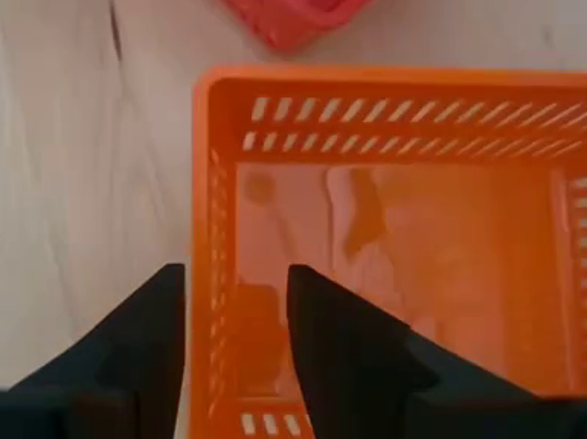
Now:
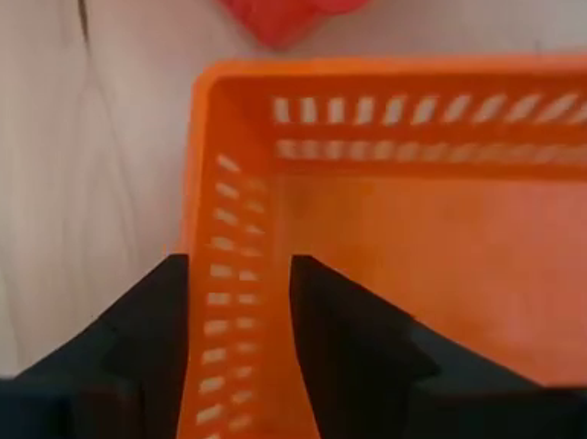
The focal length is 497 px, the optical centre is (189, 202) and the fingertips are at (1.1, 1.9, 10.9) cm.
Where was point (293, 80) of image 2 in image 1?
[283, 83]
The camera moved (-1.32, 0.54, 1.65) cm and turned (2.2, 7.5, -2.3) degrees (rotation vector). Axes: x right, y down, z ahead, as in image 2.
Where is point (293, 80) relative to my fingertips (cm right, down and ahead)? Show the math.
Same point in image 1: (283, 83)
Lens distortion: small
Without the rotation = (283, 83) rotated by (-2.2, -7.5, 2.3) degrees = (221, 107)
Shift in x = 221 − 293 = -72 px
Pixels from centre = 221 − 189 = 32 px
Depth = (focal length × move right − pixels from centre × move ahead) / shift = (497 × (-1.32) − 32 × 1.65) / (-72) = (-656.04 − 52.8) / (-72) = -708.84 / (-72) = 9.8 cm
Right of the camera = (x − centre x) × depth / focal length = (293 − 189) × 9.8 / 497 = 2.1 cm
Down from the camera = (y − centre y) × depth / focal length = (80 − 202) × 9.8 / 497 = -2.4 cm
Offset = (right, down, depth) − fingertips = (2.1, -2.4, 9.8) − (1.1, 1.9, 10.9) = (1.0, -4.3, -1.1) cm
Between the fingers? no
